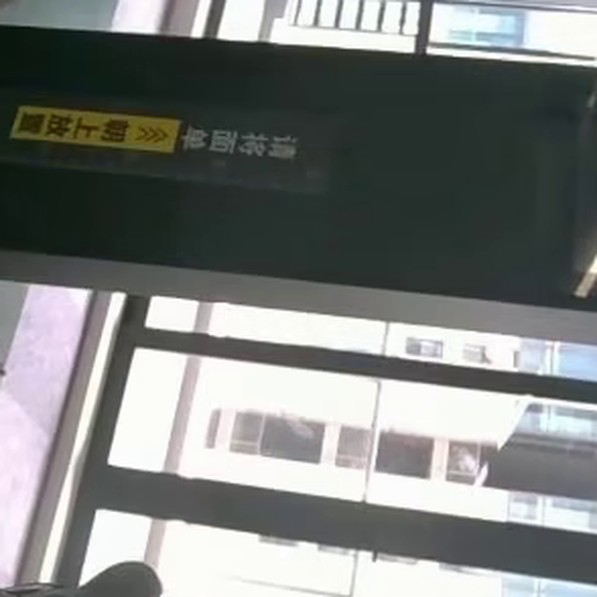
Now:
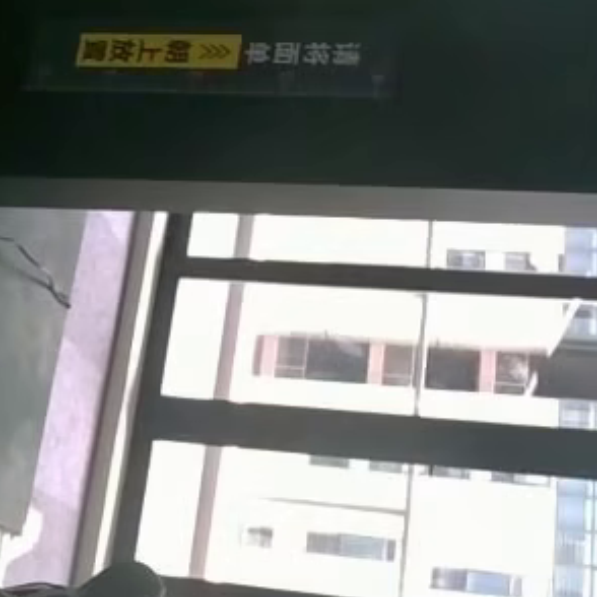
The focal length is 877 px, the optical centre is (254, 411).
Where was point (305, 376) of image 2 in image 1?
[259, 452]
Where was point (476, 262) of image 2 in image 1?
[433, 352]
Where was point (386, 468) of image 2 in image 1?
[334, 550]
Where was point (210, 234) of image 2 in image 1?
[169, 307]
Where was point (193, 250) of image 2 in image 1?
[152, 321]
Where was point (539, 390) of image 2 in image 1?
[488, 481]
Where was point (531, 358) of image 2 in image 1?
[482, 449]
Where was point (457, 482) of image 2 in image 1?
[404, 568]
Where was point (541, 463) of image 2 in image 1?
[486, 556]
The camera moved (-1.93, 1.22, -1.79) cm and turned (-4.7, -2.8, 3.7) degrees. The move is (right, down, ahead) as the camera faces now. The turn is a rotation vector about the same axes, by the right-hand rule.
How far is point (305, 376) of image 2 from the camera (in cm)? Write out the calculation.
In image 1: (259, 452)
Lens distortion: small
Without the rotation = (259, 452) rotated by (4.7, 2.8, -3.7) degrees = (302, 378)
Shift in x = 302 - 305 = -3 px, too small to triangulate
Depth by eye ≈ 296.1 cm
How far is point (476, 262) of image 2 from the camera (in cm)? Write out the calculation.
In image 1: (433, 352)
Lens distortion: small
Without the rotation = (433, 352) rotated by (4.7, 2.8, -3.7) degrees = (473, 265)
Shift in x = 473 - 476 = -3 px, too small to triangulate
Depth by eye ≈ 294.3 cm
